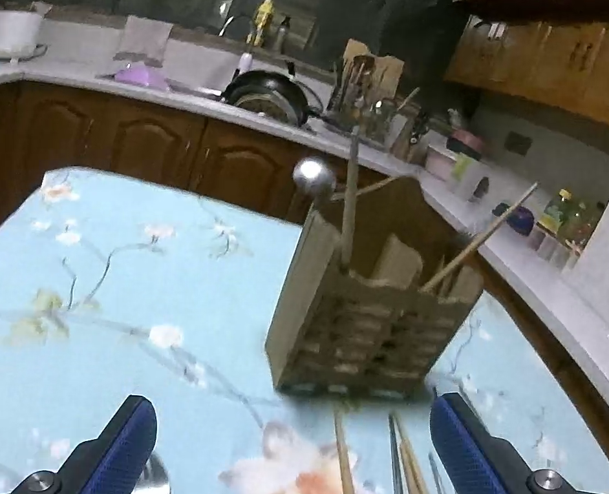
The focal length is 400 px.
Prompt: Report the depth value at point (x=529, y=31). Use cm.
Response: 123.6

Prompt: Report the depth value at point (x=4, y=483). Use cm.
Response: 14.5

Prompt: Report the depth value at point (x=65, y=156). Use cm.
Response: 117.4

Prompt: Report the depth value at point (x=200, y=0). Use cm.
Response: 159.7

